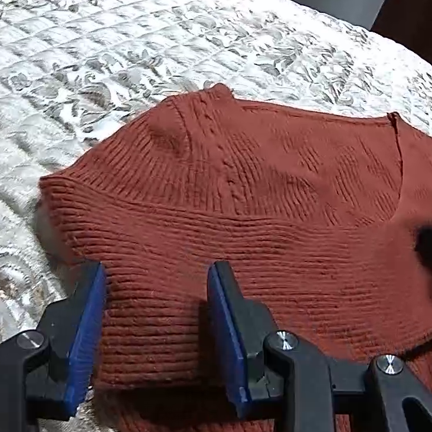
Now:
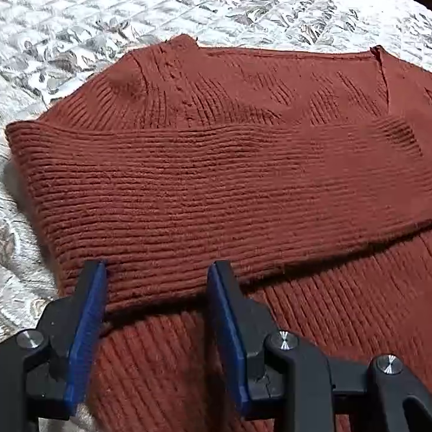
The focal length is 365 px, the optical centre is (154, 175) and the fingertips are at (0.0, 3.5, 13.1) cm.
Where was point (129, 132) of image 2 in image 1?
[169, 207]
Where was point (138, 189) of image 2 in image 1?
[174, 270]
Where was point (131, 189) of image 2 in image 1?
[166, 268]
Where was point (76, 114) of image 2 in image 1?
[116, 163]
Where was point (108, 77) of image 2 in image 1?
[148, 124]
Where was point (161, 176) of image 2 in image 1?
[196, 263]
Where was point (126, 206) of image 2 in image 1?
[161, 284]
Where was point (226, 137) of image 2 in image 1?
[264, 230]
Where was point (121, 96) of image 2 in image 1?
[162, 148]
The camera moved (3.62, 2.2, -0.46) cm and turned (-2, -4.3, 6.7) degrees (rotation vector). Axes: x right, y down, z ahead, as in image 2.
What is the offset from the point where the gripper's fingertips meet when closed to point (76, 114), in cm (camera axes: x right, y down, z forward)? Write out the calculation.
Match in image 1: (116, 163)
Lens distortion: small
Without the rotation = (116, 163) rotated by (2, 4.3, -6.7) degrees = (142, 153)
Disparity in x = 142 − 76 = 66 px
Pixels from centre = 142 − 154 = -12 px
Depth = (focal length × move right − pixels from centre × move ahead) ÷ disparity = (365 × 3.62 − (-12) × (-0.46)) ÷ 66 = (1321.3 − 5.52) ÷ 66 = 1315.78 ÷ 66 = 19.9 cm
Right of the camera ≈ -4.4 cm
Down from the camera ≈ -3.4 cm
From the fingertips = (right, down, depth) − fingertips = (-4.4, -3.4, 19.9) − (0.0, 3.5, 13.1) = (-4.4, -6.9, 6.8) cm
Between the fingers? no
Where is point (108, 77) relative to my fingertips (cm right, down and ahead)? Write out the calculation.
Match in image 1: (148, 124)
Lens distortion: small
Without the rotation = (148, 124) rotated by (2, 4.3, -6.7) degrees = (169, 110)
Disparity in x = 169 − 108 = 61 px
Pixels from centre = 169 − 154 = 15 px
Depth = (focal length × move right − pixels from centre × move ahead) ÷ disparity = (365 × 3.62 − 15 × (-0.46)) ÷ 61 = (1321.3 − (-6.9)) ÷ 61 = 1328.2 ÷ 61 = 21.8 cm
Right of the camera ≈ -2.8 cm
Down from the camera ≈ -6.1 cm
From the fingertips = (right, down, depth) − fingertips = (-2.8, -6.1, 21.8) − (0.0, 3.5, 13.1) = (-2.8, -9.6, 8.7) cm
Between the fingers? no
